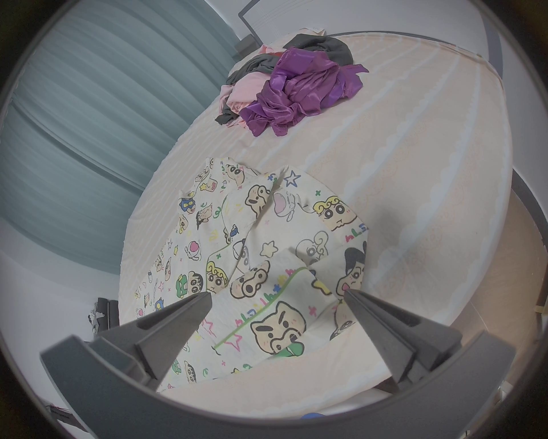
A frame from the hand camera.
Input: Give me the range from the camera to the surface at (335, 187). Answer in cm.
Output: Approx. 16.3cm.
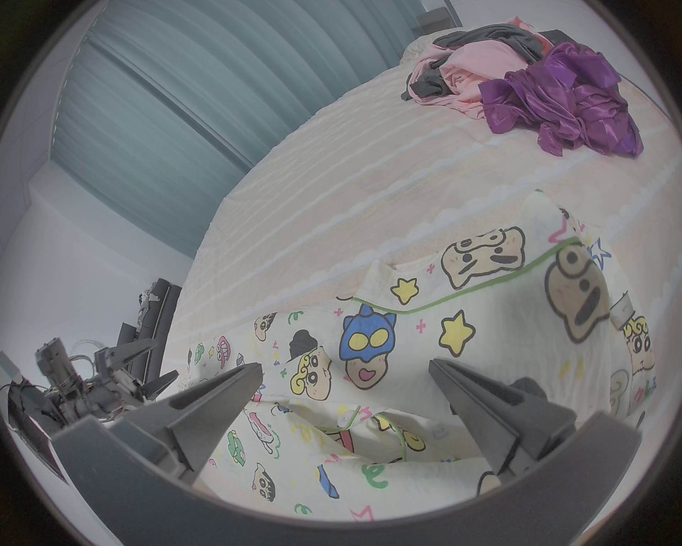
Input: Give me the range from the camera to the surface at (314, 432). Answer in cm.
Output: Approx. 10.2cm.
